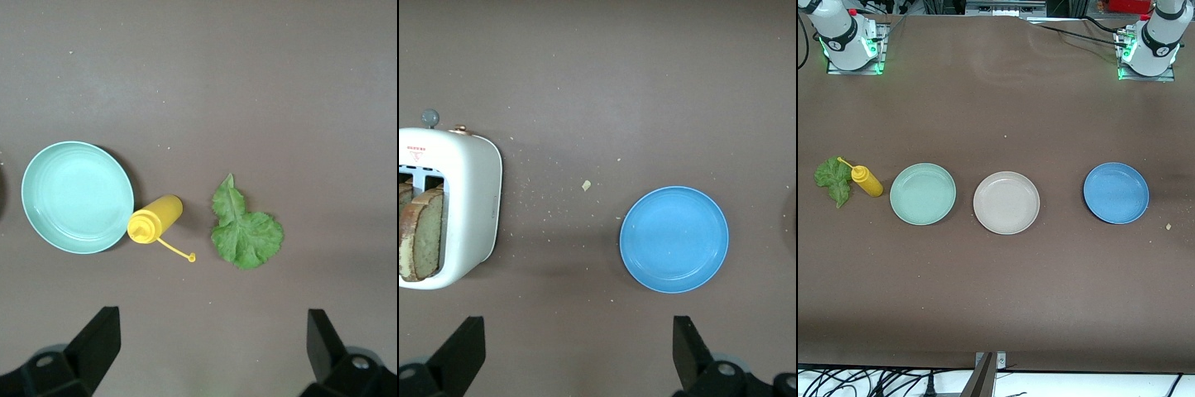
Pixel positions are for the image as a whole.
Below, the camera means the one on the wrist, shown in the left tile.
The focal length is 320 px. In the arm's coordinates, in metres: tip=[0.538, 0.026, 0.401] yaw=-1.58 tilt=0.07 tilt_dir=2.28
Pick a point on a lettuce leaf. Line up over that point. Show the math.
Lettuce leaf: pixel (244, 231)
Where the gripper would land: (241, 197)
Offset right in the image ≈ 0.005 m
Offset up in the image ≈ -0.059 m
Image right, in the arm's axes = (cos(yaw), sin(yaw)) = (cos(-1.58), sin(-1.58)) = (-0.009, -1.000)
Image up, in the arm's axes = (-sin(yaw), cos(yaw)) = (1.000, -0.009)
Move = offset right × image right + offset up × image up = 0.005 × (-0.009, -1.000) + (-0.059) × (1.000, -0.009) = (-0.059, -0.004) m
Target = tip + move = (0.538, 0.026) + (-0.059, -0.004) = (0.479, 0.022) m
Length of the move = √((-0.059)² + (-0.004)²) = 0.059 m
Lined up before the move (within 0.02 m)? 0.059 ≥ 0.02, so no
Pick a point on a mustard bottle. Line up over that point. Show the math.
Mustard bottle: pixel (155, 221)
Where the gripper would land: (241, 197)
Offset right in the image ≈ -0.110 m
Offset up in the image ≈ -0.011 m
Image right, in the arm's axes = (cos(yaw), sin(yaw)) = (cos(-1.58), sin(-1.58)) = (-0.009, -1.000)
Image up, in the arm's axes = (-sin(yaw), cos(yaw)) = (1.000, -0.009)
Move = offset right × image right + offset up × image up = -0.110 × (-0.009, -1.000) + (-0.011) × (1.000, -0.009) = (-0.010, 0.110) m
Target = tip + move = (0.538, 0.026) + (-0.010, 0.110) = (0.528, 0.136) m
Length of the move = √((-0.010)² + 0.110²) = 0.110 m
Lined up before the move (within 0.02 m)? 0.110 ≥ 0.02, so no
